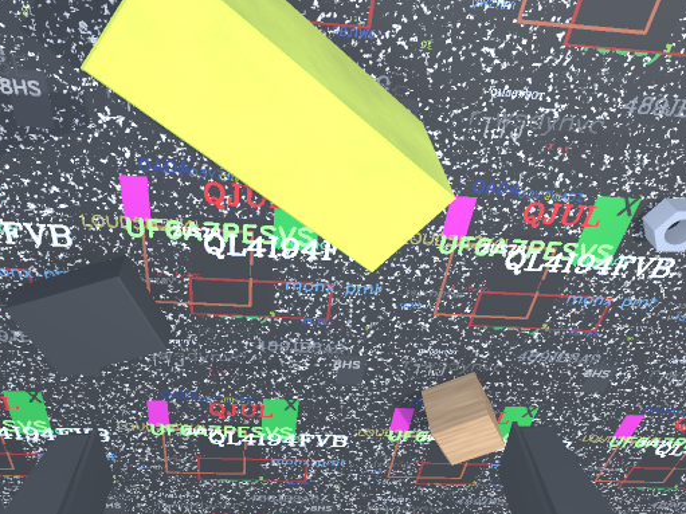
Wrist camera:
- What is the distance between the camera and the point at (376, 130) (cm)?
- 27.1 cm
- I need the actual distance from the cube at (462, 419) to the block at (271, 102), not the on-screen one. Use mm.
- 317 mm
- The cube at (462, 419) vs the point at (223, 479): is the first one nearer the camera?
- Yes
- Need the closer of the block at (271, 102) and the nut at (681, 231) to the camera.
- The block
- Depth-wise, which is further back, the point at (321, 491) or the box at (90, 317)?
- The point at (321, 491)
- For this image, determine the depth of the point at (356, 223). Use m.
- 0.297 m
